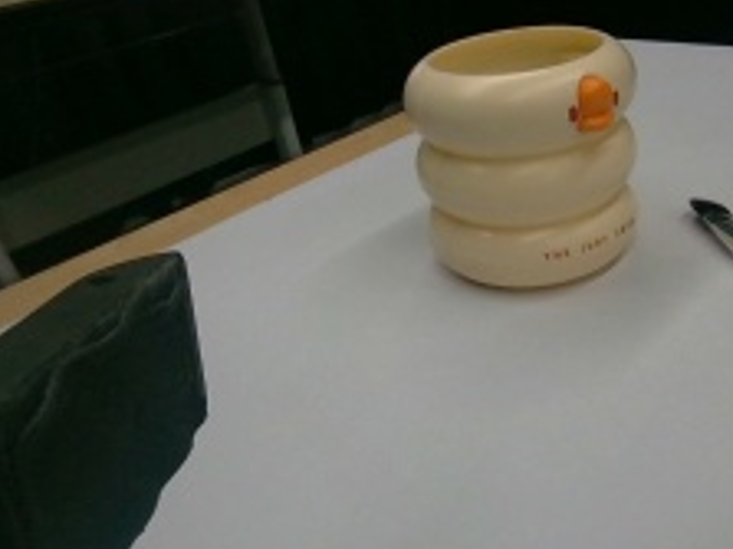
the point at (389, 87) distance from viewpoint: 280.4cm
farther from camera (the point at (64, 87) vs the point at (718, 169)): the point at (64, 87)
farther object (the point at (484, 399) | the point at (629, 202)): the point at (629, 202)
